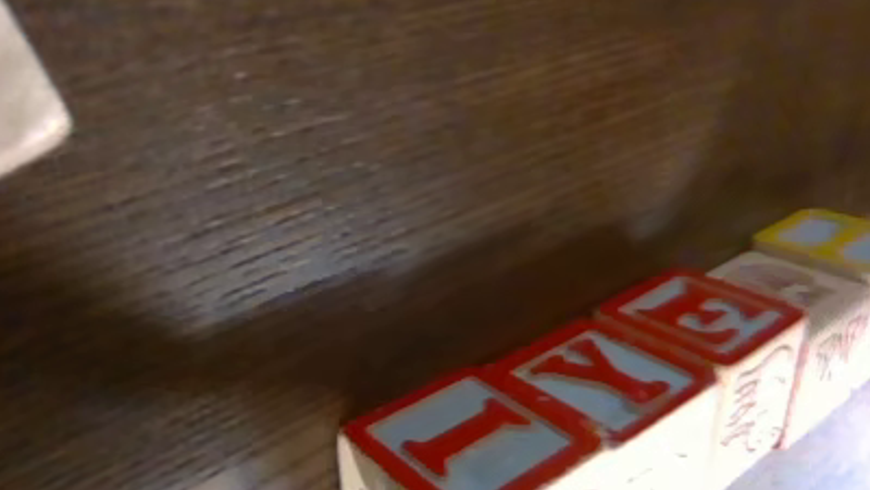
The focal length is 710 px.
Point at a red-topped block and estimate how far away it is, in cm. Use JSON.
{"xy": [742, 329], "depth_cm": 13.0}
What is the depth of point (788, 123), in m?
0.166
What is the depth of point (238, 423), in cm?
9.9
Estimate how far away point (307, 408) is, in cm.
10.6
